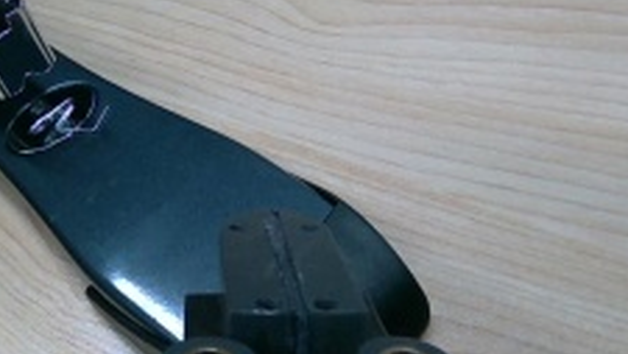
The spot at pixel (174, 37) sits 20.3 centimeters from the camera.
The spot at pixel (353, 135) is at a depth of 16.1 centimeters.
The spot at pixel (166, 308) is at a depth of 10.5 centimeters.
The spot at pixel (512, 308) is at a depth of 12.4 centimeters.
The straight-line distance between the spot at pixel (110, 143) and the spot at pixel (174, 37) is 6.1 centimeters.
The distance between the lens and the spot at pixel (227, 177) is 13.4 centimeters.
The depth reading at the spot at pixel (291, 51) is 18.8 centimeters.
